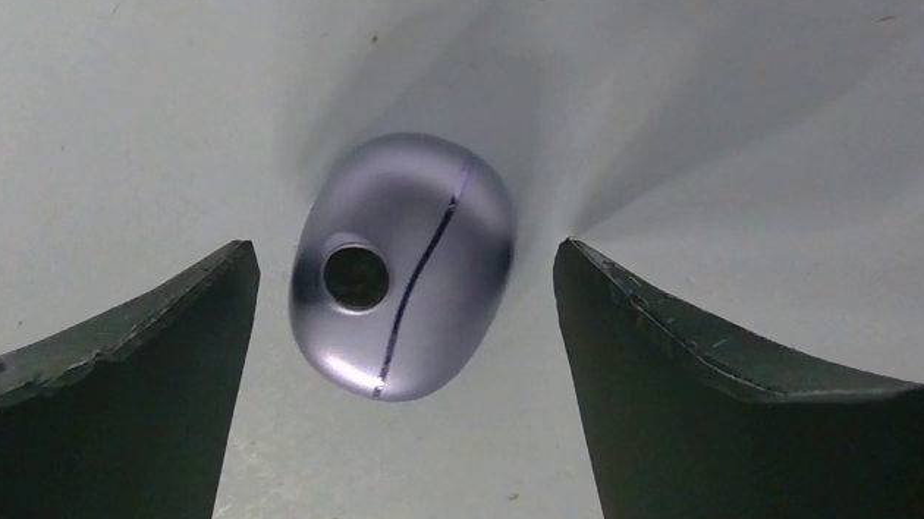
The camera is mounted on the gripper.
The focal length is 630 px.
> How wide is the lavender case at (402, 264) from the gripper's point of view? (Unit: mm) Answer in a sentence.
The real width of the lavender case at (402, 264) is roughly 48 millimeters.
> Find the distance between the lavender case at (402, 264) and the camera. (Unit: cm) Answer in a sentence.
Measured from the camera, the lavender case at (402, 264) is 13.4 centimeters away.
